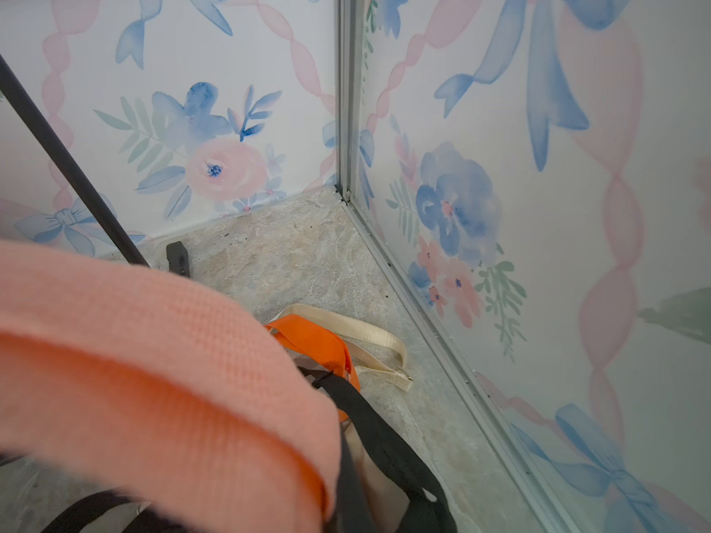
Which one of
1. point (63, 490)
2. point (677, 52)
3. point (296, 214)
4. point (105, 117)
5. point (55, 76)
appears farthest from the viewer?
point (296, 214)

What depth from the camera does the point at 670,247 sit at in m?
0.212

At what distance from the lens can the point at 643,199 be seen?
0.217 m

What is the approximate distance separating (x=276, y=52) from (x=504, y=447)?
0.612m

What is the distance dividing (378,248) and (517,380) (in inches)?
12.44

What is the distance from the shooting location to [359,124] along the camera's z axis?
559 mm

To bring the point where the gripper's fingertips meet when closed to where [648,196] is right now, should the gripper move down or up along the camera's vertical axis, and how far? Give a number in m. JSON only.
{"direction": "up", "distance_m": 0.093}

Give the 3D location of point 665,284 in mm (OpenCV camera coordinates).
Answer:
(206, 11, 221)

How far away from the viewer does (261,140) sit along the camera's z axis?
20.90 inches

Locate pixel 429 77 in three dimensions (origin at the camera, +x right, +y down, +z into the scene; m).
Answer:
(0.085, -0.210, 0.363)

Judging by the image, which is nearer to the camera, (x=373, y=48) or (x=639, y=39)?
(x=639, y=39)

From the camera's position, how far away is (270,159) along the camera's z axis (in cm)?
56.5

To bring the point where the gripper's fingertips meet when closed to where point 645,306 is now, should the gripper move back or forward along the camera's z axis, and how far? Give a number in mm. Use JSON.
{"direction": "forward", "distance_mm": 142}

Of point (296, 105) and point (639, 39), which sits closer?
point (639, 39)

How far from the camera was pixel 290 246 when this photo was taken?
0.545 meters

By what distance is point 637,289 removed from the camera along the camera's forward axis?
237 mm

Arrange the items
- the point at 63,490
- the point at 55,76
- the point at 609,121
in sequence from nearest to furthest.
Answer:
1. the point at 609,121
2. the point at 63,490
3. the point at 55,76

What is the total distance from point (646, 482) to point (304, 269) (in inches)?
17.55

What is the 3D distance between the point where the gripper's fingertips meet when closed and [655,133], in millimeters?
253

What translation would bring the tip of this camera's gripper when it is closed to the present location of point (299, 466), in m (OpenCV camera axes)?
(-0.005, -0.006, -0.024)

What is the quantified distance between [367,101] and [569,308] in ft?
1.340

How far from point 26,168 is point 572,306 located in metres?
0.704

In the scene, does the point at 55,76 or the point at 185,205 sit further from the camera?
the point at 185,205

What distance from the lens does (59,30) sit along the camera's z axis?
1.064 ft

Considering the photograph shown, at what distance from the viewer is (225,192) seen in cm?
56.5

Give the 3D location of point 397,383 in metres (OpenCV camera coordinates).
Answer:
(0.053, 0.145, 0.404)

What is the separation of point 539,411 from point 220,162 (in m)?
0.588
